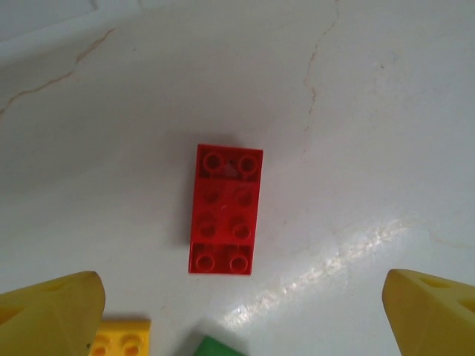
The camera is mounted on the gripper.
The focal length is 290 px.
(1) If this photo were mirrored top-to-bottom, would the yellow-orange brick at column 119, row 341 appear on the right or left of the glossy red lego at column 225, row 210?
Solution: Left.
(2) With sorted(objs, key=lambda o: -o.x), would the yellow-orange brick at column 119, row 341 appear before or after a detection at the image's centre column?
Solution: After.
